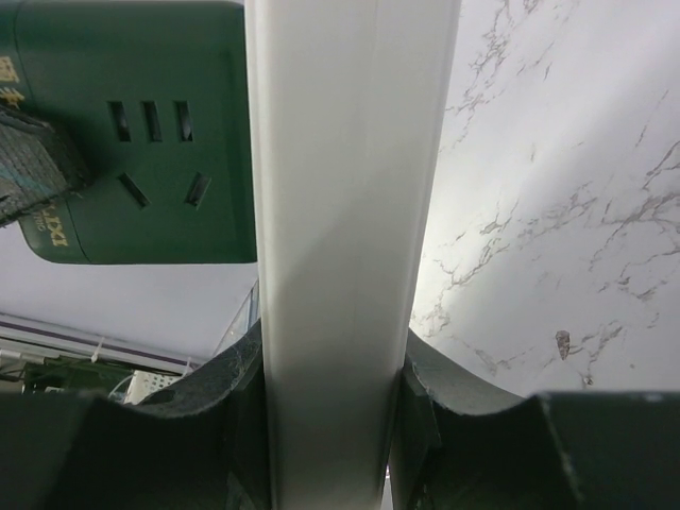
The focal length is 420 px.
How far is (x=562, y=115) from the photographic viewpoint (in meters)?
0.188

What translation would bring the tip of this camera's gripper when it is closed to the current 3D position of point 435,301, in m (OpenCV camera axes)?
(0.055, 0.004, 0.080)

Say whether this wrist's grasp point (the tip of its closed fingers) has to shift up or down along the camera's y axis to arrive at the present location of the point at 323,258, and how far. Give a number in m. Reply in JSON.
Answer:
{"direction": "up", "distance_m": 0.020}

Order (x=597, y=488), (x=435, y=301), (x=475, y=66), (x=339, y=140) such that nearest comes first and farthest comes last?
1. (x=597, y=488)
2. (x=339, y=140)
3. (x=435, y=301)
4. (x=475, y=66)

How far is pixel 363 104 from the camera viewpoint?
63mm

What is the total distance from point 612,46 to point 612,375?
13.8 centimetres

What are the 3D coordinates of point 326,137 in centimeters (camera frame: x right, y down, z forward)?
(-0.2, -1.8, 6.4)

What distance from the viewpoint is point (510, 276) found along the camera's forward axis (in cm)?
18.6

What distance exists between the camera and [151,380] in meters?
0.680

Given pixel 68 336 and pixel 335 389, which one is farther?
pixel 68 336

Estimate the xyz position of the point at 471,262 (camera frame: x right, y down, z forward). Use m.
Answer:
(0.068, 0.003, 0.213)

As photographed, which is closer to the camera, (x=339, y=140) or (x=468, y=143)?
(x=339, y=140)

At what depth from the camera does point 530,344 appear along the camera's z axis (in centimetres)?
16.6

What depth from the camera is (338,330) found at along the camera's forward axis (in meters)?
0.081

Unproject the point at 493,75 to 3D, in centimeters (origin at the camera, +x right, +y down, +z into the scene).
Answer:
(9.3, -10.8, 24.7)

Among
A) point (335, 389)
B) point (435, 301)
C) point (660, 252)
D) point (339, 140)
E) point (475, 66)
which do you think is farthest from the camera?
point (475, 66)

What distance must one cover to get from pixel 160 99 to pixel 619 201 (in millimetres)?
155

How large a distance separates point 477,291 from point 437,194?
0.264 ft

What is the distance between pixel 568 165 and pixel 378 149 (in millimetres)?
146

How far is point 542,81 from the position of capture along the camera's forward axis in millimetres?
208

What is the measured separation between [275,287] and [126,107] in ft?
0.150

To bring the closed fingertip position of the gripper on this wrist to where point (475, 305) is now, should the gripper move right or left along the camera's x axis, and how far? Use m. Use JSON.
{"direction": "right", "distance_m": 0.068}

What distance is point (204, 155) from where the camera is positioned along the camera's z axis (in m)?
0.085

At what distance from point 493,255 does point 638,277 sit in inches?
2.68

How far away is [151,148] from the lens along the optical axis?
0.083 meters

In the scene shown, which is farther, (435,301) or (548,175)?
(435,301)

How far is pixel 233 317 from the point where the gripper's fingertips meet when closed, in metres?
0.554
